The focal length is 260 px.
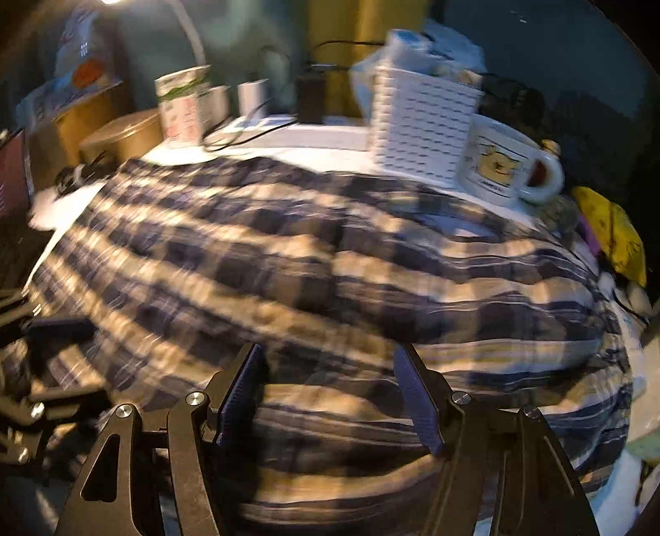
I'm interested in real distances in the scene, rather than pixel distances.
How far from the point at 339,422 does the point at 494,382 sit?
0.066 m

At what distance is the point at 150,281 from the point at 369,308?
0.130 meters

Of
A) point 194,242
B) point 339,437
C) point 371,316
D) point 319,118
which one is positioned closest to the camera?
point 339,437

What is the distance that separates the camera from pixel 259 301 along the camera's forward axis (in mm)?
122

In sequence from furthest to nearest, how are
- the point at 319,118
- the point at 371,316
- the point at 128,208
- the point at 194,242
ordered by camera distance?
1. the point at 319,118
2. the point at 128,208
3. the point at 194,242
4. the point at 371,316

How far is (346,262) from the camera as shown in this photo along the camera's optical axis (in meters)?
0.132

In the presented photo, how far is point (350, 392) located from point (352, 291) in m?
0.047

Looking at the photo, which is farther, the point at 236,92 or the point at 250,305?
the point at 236,92

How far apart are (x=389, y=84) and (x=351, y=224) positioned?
14.8 cm

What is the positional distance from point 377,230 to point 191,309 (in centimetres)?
11.2

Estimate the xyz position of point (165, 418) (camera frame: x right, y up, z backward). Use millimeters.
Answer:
(-54, -48, -60)

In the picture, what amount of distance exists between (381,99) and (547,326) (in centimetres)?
22.2

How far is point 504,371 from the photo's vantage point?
8.3 centimetres

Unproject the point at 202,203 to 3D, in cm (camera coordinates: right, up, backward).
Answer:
(-9.4, 4.9, -17.1)

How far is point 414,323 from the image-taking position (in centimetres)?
10.9

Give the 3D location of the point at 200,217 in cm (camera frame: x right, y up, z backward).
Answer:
(-8.9, 3.6, -16.0)

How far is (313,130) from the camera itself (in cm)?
27.7

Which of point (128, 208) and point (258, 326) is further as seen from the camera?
point (128, 208)

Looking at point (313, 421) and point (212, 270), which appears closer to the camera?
point (313, 421)

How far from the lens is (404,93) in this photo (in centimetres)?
18.4

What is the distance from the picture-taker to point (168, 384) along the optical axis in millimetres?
92

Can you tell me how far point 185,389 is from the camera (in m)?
0.091

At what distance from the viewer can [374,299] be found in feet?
0.388
